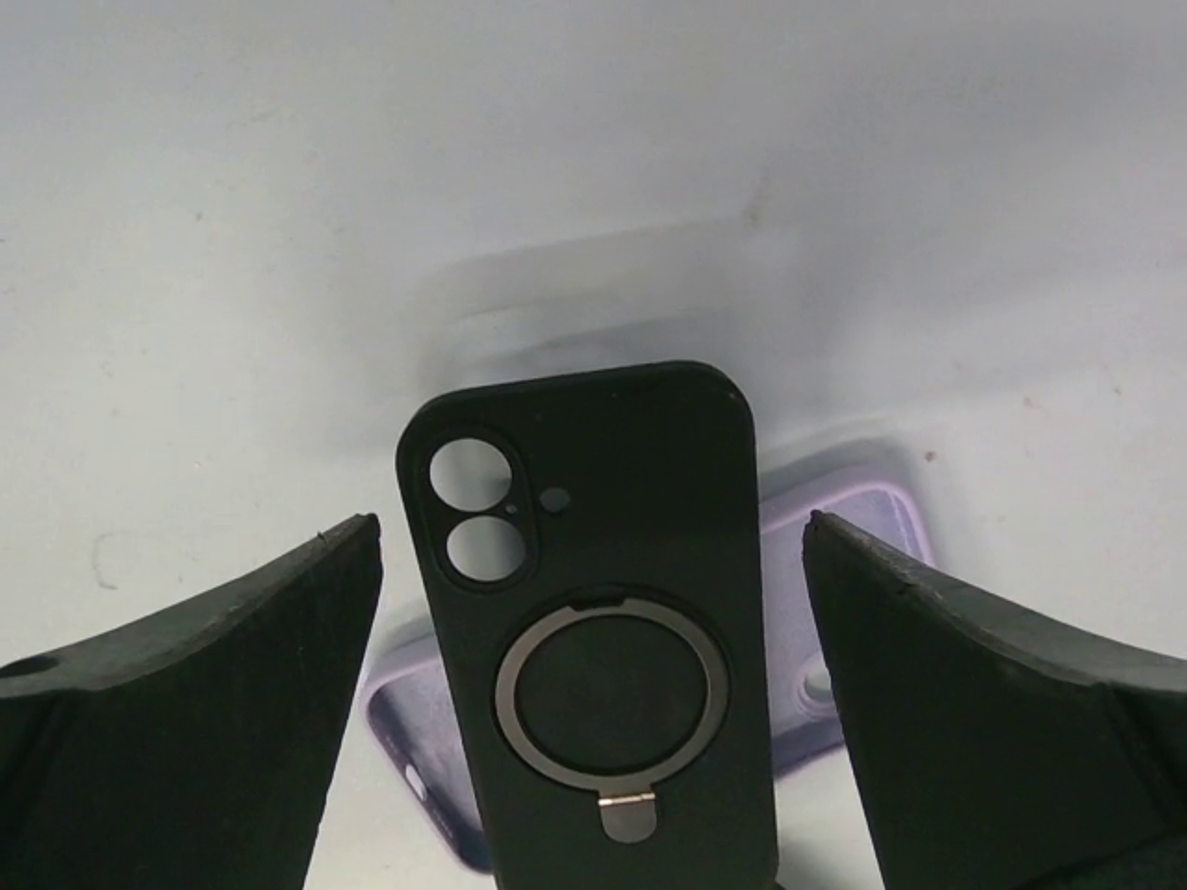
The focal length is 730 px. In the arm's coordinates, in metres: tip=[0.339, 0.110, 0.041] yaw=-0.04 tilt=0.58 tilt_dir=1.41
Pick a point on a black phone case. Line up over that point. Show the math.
Black phone case: pixel (650, 445)
Going straight down, the gripper lands at: (590, 508)
Gap right in the image ≈ 0.013 m
Gap up in the image ≈ 0.014 m
Image right, in the arm's axes = (cos(yaw), sin(yaw)) = (cos(-0.04), sin(-0.04)) = (0.999, -0.040)
Image up, in the arm's axes = (-sin(yaw), cos(yaw)) = (0.040, 0.999)
Move = gap right * image right + gap up * image up = 0.013 * (0.999, -0.040) + 0.014 * (0.040, 0.999) = (0.014, 0.013) m
Target = tip + move = (0.339, 0.110) + (0.014, 0.013) = (0.353, 0.123) m
Length of the move = sqrt(0.014^2 + 0.013^2) = 0.019 m
Already lined up (within 0.02 m)? 0.019 < 0.02, so yes
